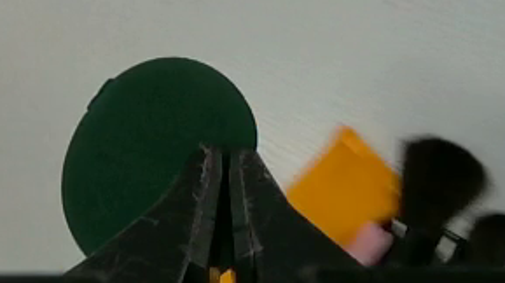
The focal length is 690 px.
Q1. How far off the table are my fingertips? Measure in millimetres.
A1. 165 millimeters

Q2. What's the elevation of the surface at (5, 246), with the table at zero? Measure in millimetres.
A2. 0 millimeters

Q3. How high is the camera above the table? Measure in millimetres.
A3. 304 millimeters

